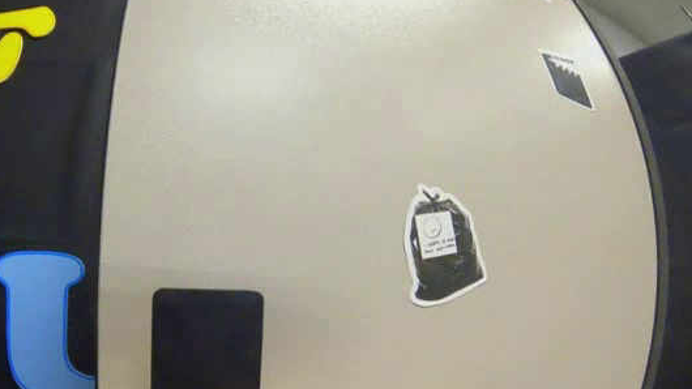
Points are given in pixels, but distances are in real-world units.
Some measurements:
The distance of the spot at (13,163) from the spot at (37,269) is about 9 inches.
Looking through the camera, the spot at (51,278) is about 22 inches away.
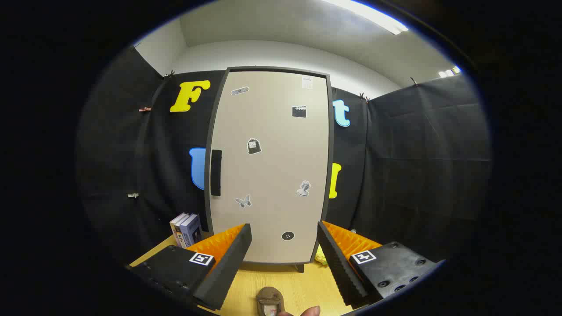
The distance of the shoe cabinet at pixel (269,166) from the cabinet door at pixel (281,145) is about 3 inches.
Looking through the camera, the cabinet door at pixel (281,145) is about 16 inches away.
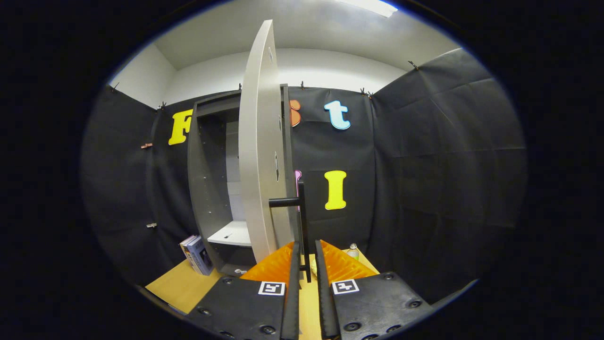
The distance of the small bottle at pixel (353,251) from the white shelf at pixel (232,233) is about 21 inches.
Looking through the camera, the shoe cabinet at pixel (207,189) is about 22 inches away.
